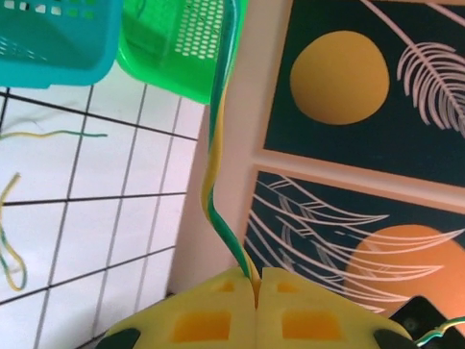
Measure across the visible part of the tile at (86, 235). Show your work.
Physical span ≈ 9.4 cm
Edges: (78, 275), (93, 201)
Span in pixels = √((93 − 78)² + (275 − 201)²) = 76 px
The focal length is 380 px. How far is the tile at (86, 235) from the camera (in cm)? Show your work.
Distance = focal length × physical span ÷ span in pixels = 380 × 9.4 ÷ 76 = 47.0 cm
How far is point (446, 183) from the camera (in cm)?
63.2
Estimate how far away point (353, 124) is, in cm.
69.0
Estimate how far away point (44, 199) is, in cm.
39.7
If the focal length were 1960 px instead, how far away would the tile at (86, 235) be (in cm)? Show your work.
Distance = focal length × physical span ÷ span in pixels = 1960 × 9.4 ÷ 76 = 242.4 cm
